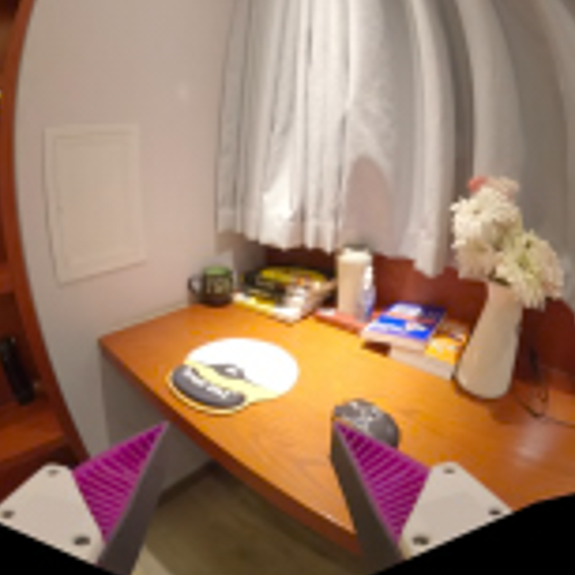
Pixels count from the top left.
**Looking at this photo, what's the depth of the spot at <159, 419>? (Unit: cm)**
Roughly 92.2 cm.

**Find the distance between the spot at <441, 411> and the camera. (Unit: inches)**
Roughly 20.0 in.

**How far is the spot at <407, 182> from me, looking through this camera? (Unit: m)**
Roughly 0.735 m.

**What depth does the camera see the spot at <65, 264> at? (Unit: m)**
Roughly 0.607 m.

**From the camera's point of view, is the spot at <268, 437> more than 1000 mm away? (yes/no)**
No.

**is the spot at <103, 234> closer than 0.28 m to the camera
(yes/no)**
No.

